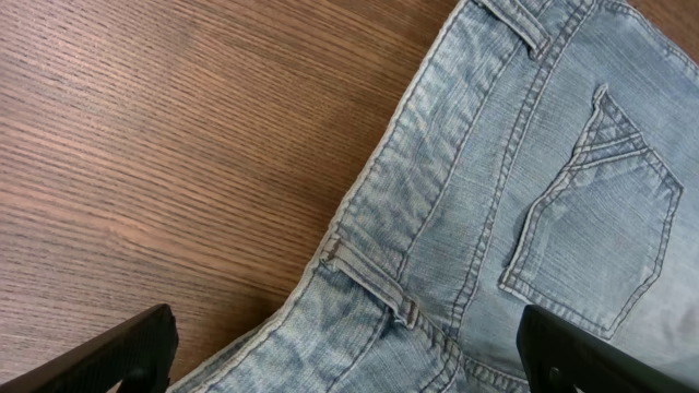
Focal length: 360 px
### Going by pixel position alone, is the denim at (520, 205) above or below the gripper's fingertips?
above

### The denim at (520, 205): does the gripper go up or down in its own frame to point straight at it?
down

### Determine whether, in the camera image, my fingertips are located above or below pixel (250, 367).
above

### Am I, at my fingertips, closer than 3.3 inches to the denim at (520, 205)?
no

